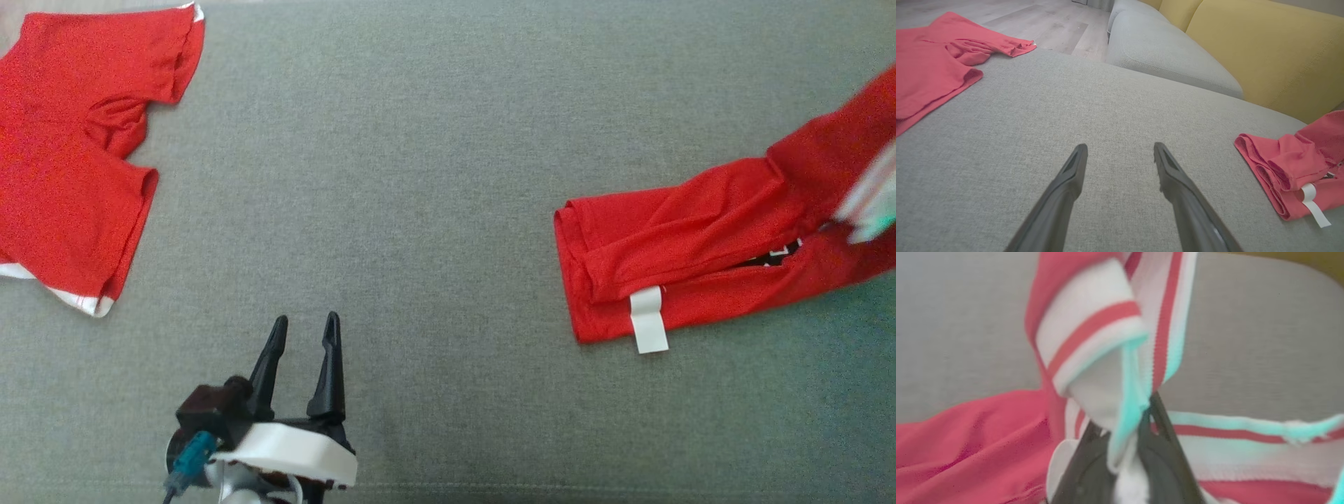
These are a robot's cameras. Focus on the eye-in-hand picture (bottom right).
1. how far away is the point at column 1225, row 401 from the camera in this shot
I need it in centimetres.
28.4 cm.
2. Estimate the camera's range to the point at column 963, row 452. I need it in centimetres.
23.7 cm.
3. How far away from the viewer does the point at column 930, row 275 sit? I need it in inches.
13.5 in.
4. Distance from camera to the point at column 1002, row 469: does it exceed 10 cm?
Yes.
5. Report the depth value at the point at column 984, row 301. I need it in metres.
0.324 m.
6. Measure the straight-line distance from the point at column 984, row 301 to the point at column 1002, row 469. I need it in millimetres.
182 mm.
